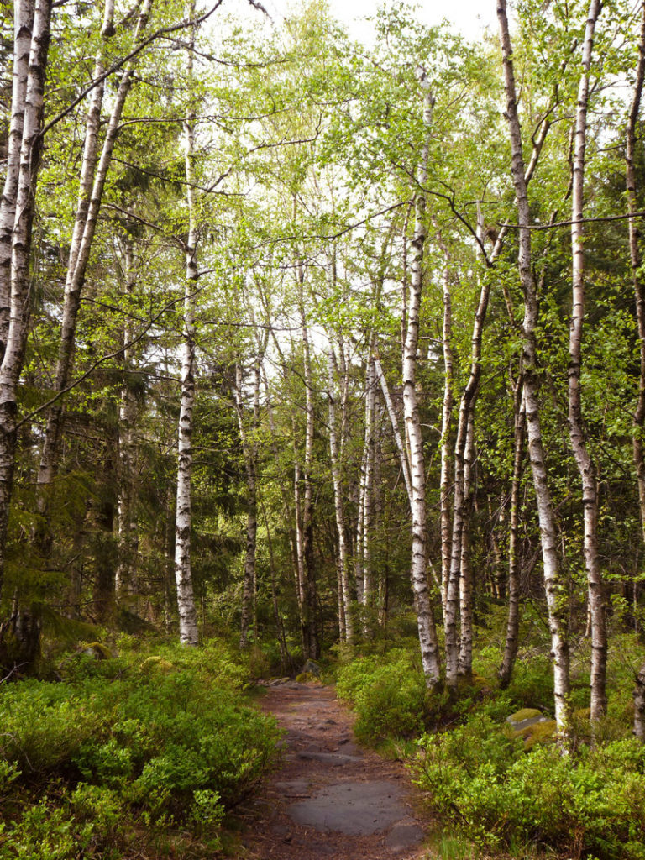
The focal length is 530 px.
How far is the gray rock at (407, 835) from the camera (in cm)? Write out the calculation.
Edges: (385, 837), (423, 837)
Actual size ≈ 35.6 cm
Size in pixels = 423 − 385 = 38 px
Depth = focal length × actual size ÷ size in pixels = 530 × 35.6 ÷ 38 = 496.5 cm
